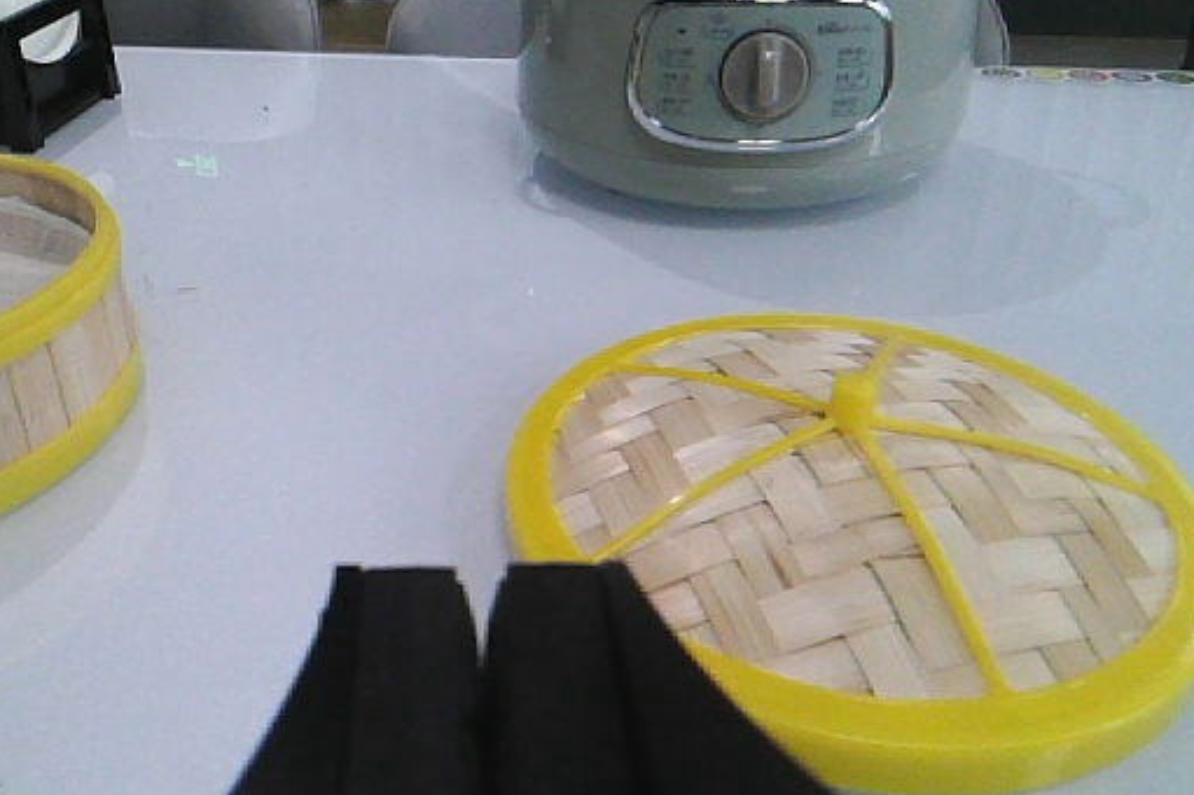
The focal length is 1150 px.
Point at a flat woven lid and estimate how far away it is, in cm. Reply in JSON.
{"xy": [872, 534], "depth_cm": 32.7}
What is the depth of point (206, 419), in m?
0.449
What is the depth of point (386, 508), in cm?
39.8
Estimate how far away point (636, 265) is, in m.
0.557
